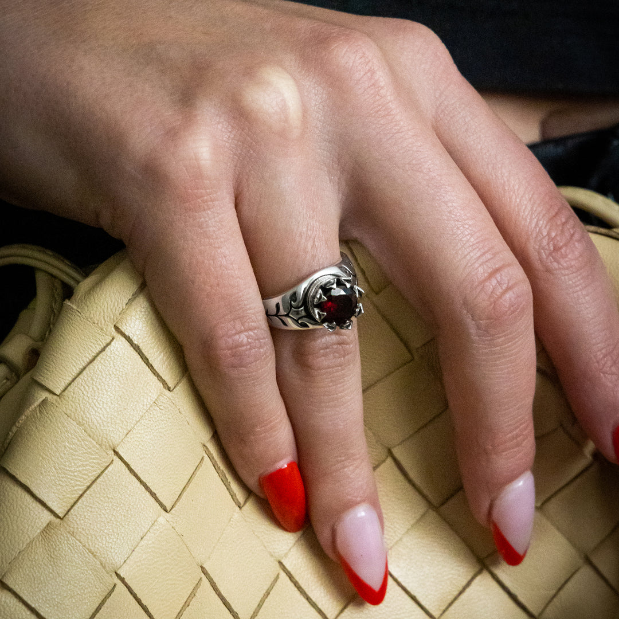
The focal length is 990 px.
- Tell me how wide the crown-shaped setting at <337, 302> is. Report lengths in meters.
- 0.010 m.
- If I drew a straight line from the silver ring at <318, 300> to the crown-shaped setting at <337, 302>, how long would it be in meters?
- 0.004 m.
